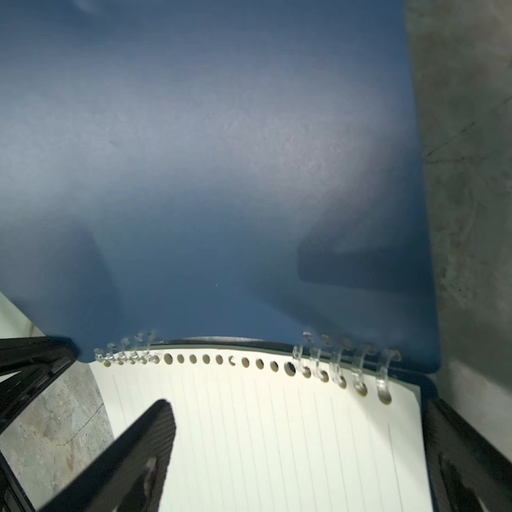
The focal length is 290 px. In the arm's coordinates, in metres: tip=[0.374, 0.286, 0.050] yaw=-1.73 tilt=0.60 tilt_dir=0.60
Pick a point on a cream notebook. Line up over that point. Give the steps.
Cream notebook: pixel (285, 441)
Where the gripper would land: (323, 373)
Error right in the image ≈ -0.020 m
Error up in the image ≈ -0.039 m
Image right, in the arm's axes = (cos(yaw), sin(yaw)) = (cos(-1.73), sin(-1.73)) = (-0.159, -0.987)
Image up, in the arm's axes = (-sin(yaw), cos(yaw)) = (0.987, -0.159)
Move = error right * image right + error up * image up = -0.020 * (-0.159, -0.987) + (-0.039) * (0.987, -0.159) = (-0.035, 0.026) m
Goal = tip + move = (0.374, 0.286) + (-0.035, 0.026) = (0.339, 0.312) m
Length of the move = sqrt((-0.035)^2 + 0.026^2) = 0.044 m
Lined up before moving (within 0.02 m)? 0.044 >= 0.02, so no
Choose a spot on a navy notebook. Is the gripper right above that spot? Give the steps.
Navy notebook: pixel (162, 161)
Where the gripper would land: (323, 373)
Error right in the image ≈ -0.053 m
Error up in the image ≈ 0.083 m
Image right, in the arm's axes = (cos(yaw), sin(yaw)) = (cos(-1.73), sin(-1.73)) = (-0.159, -0.987)
Image up, in the arm's axes = (-sin(yaw), cos(yaw)) = (0.987, -0.159)
Move = error right * image right + error up * image up = -0.053 * (-0.159, -0.987) + 0.083 * (0.987, -0.159) = (0.090, 0.039) m
Goal = tip + move = (0.374, 0.286) + (0.090, 0.039) = (0.464, 0.325) m
Length of the move = sqrt(0.090^2 + 0.039^2) = 0.098 m
Lined up (within 0.02 m)? 0.098 >= 0.02, so no
